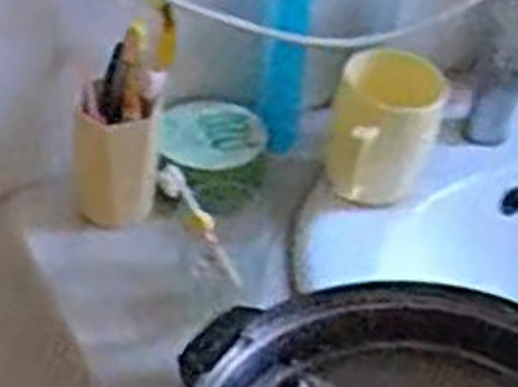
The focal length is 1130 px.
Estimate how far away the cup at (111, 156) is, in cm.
93.9
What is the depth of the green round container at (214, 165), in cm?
97.8
